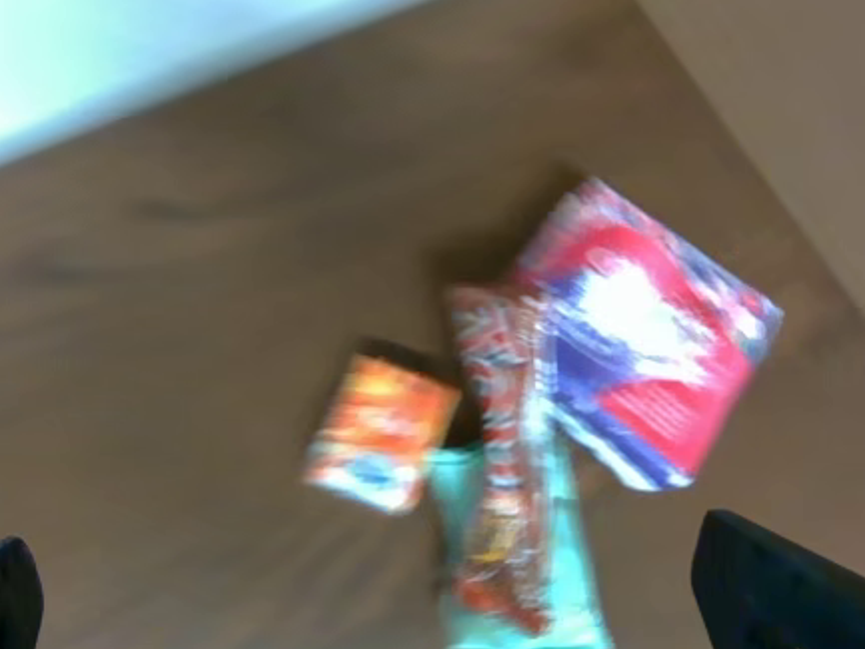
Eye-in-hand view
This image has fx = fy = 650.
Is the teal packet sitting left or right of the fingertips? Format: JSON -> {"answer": "right"}
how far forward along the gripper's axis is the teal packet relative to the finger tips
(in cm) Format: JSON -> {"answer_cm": 16.5}
